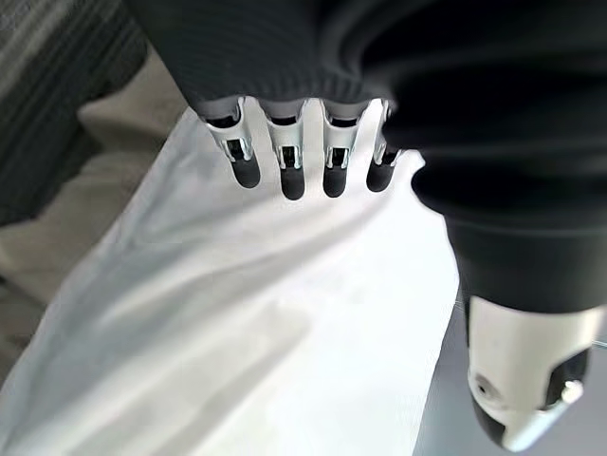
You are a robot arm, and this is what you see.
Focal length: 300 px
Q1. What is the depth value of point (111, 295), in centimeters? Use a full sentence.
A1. Looking through the camera, point (111, 295) is about 23.2 cm away.

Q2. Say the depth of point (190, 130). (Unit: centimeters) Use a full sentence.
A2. Along the camera's viewing axis, point (190, 130) is 26.9 cm out.

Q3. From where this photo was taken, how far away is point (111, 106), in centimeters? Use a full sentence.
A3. The range from the camera to point (111, 106) is 38.1 cm.

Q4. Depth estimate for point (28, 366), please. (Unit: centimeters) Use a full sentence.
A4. Point (28, 366) has a depth from the camera of 24.3 cm.

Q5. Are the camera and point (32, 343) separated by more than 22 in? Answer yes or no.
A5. No.

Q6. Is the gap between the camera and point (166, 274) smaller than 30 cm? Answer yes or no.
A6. Yes.

